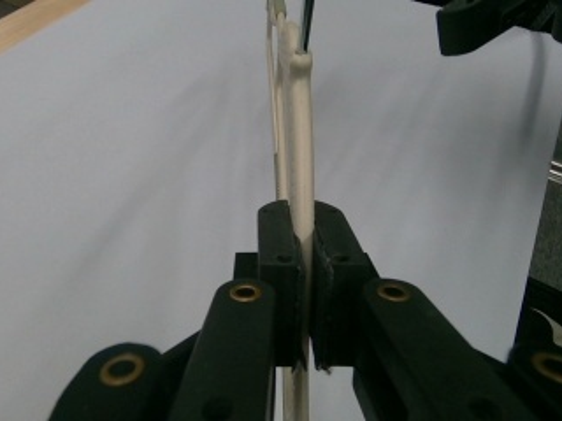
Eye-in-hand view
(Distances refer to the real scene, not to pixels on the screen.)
Question: Distance from point 6,181 to point 517,197? A rough figure will do.
Answer: Around 38 centimetres.

Question: Now find how far point 55,206 is from point 111,139. A rough figure will do.
Answer: Around 7 centimetres.

Question: What depth does the camera see point 517,197 at? A rough figure will do.
Answer: Around 29 centimetres.

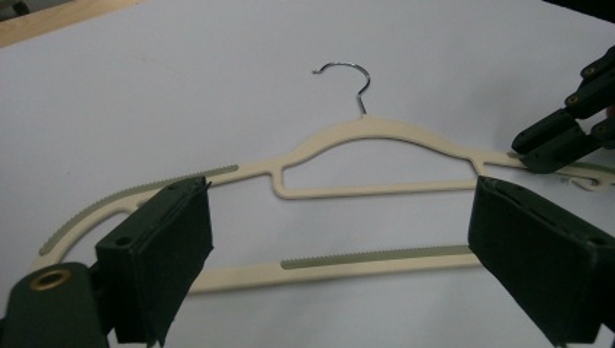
Question: Distance from point 414,190 to point 113,26? A rough figure will do.
Answer: Around 33 centimetres.

Question: Now find how far point 356,115 is from point 353,15. A rough figure will do.
Answer: Around 17 centimetres.

Question: What depth does the camera see point 356,115 at? A rough figure will do.
Answer: Around 26 centimetres.

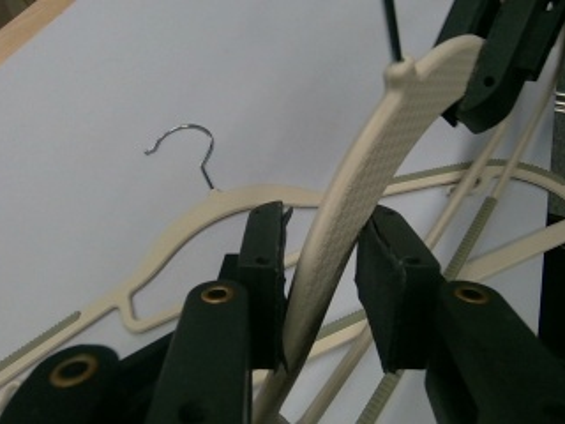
Question: Distance from point 89,295 to point 203,193? A rough figure will do.
Answer: Around 10 centimetres.

Question: Now find how far point 207,204 is from point 92,30. A rough figure will do.
Answer: Around 27 centimetres.

Question: What depth does the camera see point 564,113 at? A rough figure will do.
Answer: Around 112 centimetres.

